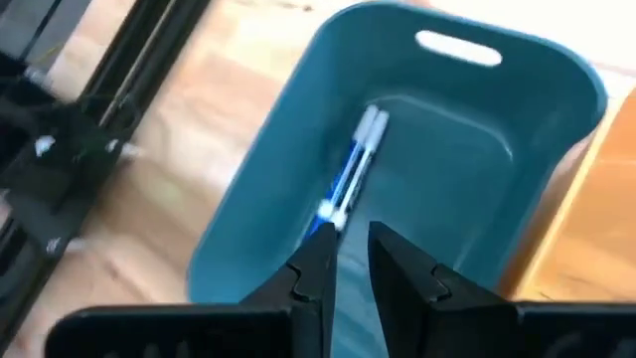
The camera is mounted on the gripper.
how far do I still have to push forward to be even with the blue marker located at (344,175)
121 millimeters or so.
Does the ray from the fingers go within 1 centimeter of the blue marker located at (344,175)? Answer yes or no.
no
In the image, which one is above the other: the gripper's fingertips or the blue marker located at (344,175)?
In the image, the blue marker located at (344,175) is above the gripper's fingertips.
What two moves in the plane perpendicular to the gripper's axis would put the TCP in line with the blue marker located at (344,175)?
It's 6 millimeters right and 22 millimeters down in the gripper's frame.
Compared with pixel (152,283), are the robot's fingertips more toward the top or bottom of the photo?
The robot's fingertips are nearer the top of the photo than pixel (152,283).
